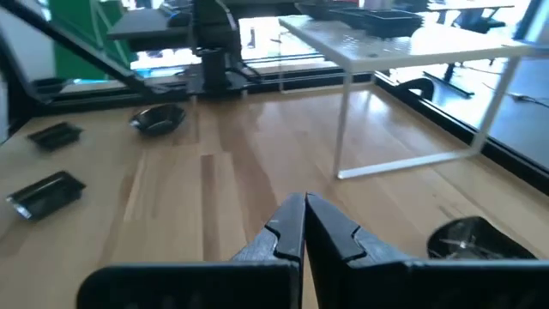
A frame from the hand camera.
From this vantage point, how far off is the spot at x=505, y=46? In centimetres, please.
roughly 31.5cm
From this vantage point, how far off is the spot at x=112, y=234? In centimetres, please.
roughly 29.3cm
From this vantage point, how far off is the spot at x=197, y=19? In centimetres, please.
roughly 52.1cm
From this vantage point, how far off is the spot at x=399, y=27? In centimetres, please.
roughly 34.3cm
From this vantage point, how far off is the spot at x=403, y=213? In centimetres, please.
roughly 31.5cm
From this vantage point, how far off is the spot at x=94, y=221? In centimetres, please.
roughly 30.9cm
